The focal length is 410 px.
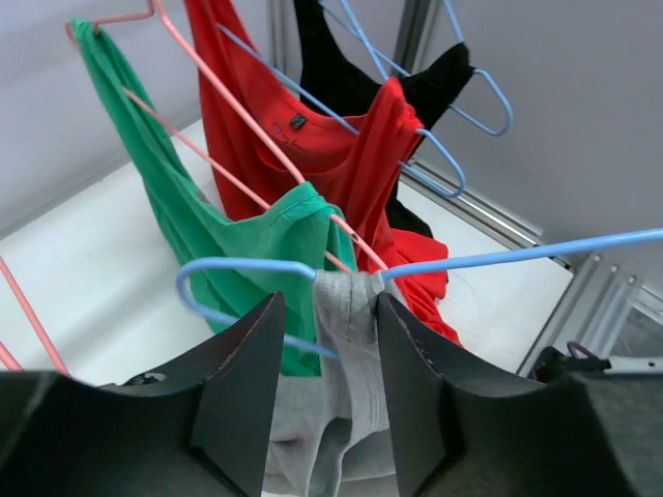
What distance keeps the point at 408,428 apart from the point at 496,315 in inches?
22.49

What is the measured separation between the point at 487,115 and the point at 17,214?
2.480 feet

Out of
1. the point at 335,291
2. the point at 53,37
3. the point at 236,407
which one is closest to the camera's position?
the point at 236,407

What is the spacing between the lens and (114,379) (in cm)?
52.4

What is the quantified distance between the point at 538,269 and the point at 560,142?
0.666 ft

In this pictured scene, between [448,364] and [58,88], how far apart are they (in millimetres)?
714

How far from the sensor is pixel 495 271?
0.649 meters

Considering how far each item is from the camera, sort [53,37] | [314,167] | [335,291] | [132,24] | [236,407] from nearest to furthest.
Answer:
[236,407] → [335,291] → [314,167] → [53,37] → [132,24]

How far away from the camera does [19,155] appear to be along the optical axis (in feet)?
1.959

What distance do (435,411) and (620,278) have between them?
0.742m

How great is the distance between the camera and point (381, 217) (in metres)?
0.434

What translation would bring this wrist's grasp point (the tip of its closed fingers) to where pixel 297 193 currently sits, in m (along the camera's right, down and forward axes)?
(-0.020, -0.055, 0.102)

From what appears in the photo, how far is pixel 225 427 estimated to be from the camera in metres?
0.071

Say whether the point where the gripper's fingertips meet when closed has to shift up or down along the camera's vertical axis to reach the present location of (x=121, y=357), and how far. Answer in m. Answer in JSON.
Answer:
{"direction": "down", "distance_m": 0.121}

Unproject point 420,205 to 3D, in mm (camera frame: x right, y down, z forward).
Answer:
(150, -86, 707)

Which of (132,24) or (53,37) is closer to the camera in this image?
(53,37)

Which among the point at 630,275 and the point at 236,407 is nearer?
the point at 236,407

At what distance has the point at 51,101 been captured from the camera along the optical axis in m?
0.592

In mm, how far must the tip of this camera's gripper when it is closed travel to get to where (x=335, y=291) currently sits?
7

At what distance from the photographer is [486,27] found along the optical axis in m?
0.532

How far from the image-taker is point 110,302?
0.580m

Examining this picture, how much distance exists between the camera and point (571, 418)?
3.3cm

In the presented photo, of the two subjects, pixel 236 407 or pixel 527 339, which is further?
pixel 527 339

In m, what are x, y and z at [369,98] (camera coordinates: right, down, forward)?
(0.040, -0.176, 0.459)

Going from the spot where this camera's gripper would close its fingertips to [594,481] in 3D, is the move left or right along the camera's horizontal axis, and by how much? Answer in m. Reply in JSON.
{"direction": "right", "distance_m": 0.022}

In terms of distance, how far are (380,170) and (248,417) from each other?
11.41 inches

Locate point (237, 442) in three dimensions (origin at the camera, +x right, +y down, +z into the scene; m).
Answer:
(-0.019, 0.037, 0.079)
